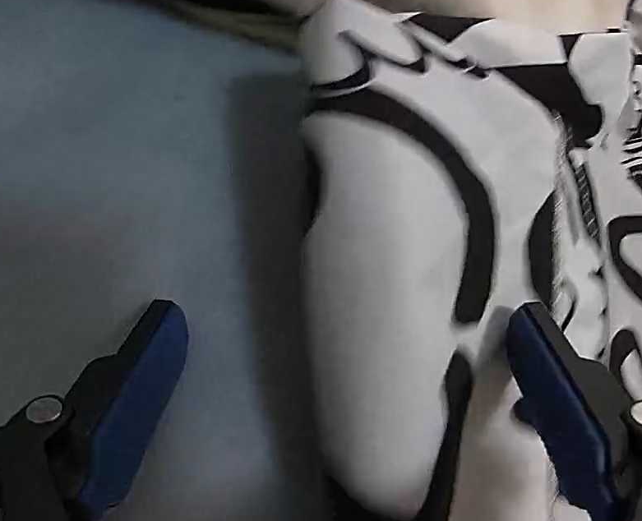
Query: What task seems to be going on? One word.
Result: folding
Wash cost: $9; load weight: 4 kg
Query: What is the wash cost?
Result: $9
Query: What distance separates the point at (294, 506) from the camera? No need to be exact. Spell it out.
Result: twelve centimetres
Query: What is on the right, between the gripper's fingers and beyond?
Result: black and white patterned fabric
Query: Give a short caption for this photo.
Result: Gripper reaching over black-and-white printed cloth
